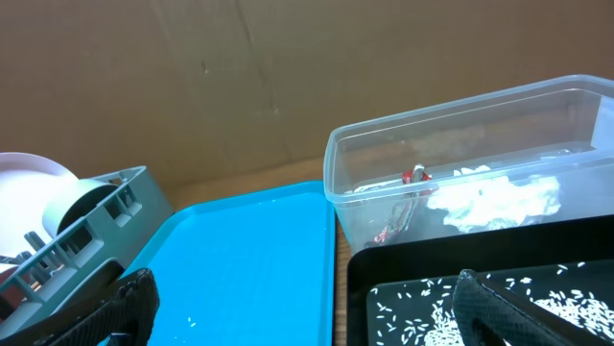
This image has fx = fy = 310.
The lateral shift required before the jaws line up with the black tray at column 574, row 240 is 228 mm to the right.
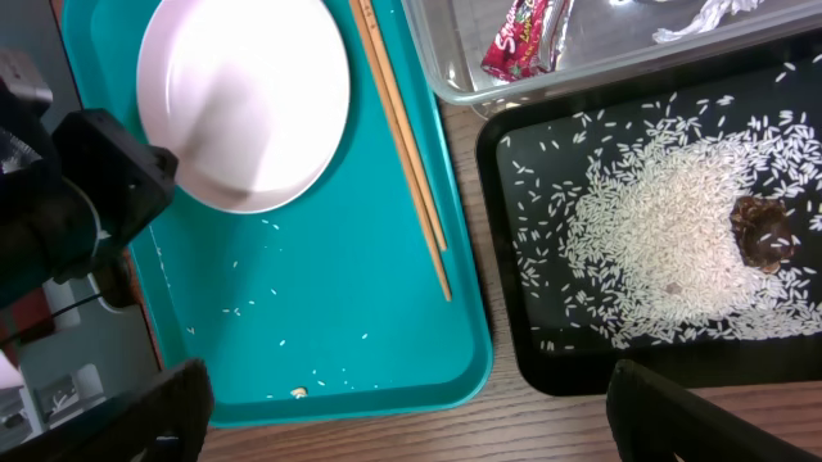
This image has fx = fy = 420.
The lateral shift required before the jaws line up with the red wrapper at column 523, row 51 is 71 mm to the right.
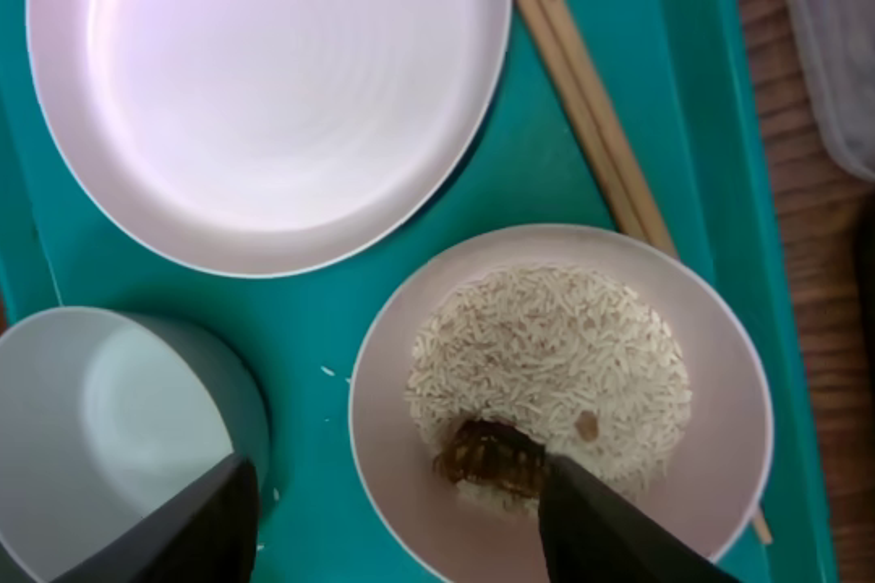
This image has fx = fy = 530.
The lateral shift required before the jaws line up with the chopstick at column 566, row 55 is 57 mm to the right.
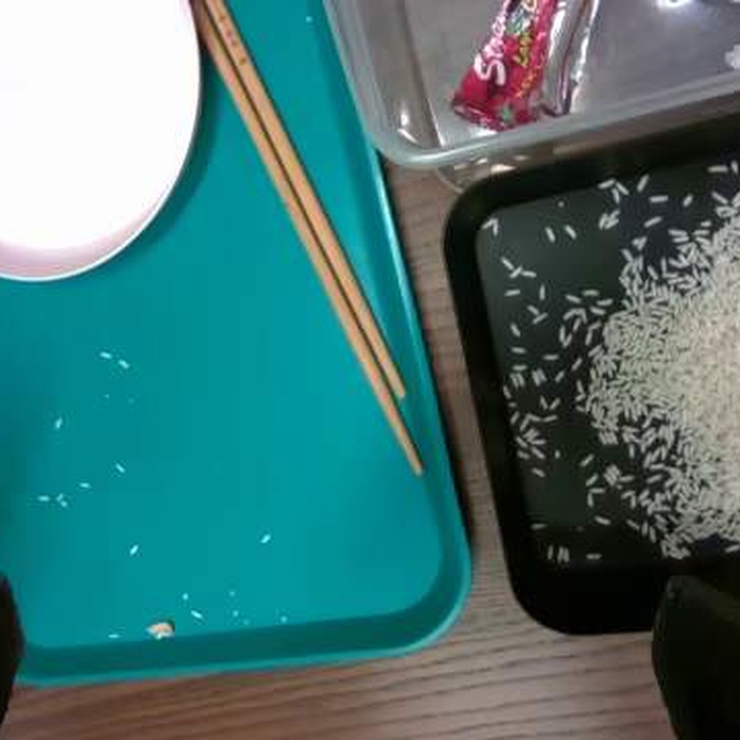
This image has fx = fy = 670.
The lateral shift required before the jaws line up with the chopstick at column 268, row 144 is 31 mm to the left.
